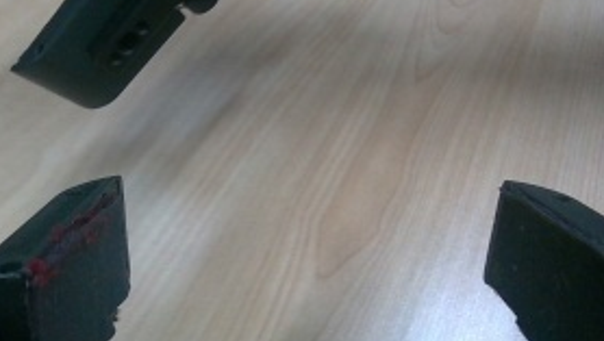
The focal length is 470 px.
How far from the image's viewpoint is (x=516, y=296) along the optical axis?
0.317 ft

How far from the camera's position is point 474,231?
20.2 cm

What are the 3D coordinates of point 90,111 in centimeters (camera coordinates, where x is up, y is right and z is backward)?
(2.8, -9.9, -21.5)

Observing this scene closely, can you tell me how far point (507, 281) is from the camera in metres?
0.099

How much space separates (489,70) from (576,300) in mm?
207

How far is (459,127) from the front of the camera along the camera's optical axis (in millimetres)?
238

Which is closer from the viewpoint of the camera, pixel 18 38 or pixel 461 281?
pixel 461 281

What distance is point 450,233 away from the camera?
20.0cm

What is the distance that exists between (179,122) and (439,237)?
12.6 centimetres

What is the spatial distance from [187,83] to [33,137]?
0.248 feet

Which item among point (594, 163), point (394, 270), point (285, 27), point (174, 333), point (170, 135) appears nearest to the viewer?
point (174, 333)

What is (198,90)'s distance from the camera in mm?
232

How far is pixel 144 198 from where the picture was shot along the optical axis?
0.191 meters

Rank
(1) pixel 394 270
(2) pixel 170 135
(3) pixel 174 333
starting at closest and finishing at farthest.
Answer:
(3) pixel 174 333 < (1) pixel 394 270 < (2) pixel 170 135

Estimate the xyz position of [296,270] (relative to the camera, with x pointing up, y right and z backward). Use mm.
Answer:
(-39, -2, -181)

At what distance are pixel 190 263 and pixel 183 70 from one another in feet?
0.353

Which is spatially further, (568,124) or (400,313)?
(568,124)

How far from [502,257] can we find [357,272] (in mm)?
89

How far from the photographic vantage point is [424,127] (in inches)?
9.25

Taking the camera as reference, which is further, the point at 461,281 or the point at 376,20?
the point at 376,20

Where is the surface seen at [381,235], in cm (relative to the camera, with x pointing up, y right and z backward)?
(-2.7, 3.2, -19.5)

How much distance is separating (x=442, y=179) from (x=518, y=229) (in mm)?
123

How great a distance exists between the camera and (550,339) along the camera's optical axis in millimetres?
87
